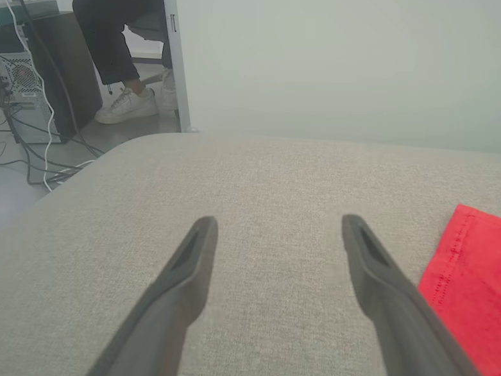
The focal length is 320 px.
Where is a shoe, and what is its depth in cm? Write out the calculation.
Pixel: (132, 105)
Opposite edges: (99, 110), (154, 98)
Apparent span = √((154 − 99)² + (110 − 98)²) = 56 px
Physical span ≈ 27.0 cm
Distance = focal length × physical span / apparent span = 320 × 27.0 / 56 = 154.3 cm
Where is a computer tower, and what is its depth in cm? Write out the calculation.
Pixel: (18, 86)
Opposite edges: (23, 22), (67, 140)
Apparent span = √((67 − 23)² + (140 − 22)²) = 126 px
Physical span ≈ 44.2 cm
Distance = focal length × physical span / apparent span = 320 × 44.2 / 126 = 112.3 cm
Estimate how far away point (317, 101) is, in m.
0.757
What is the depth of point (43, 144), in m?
1.256
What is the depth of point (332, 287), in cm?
23.3
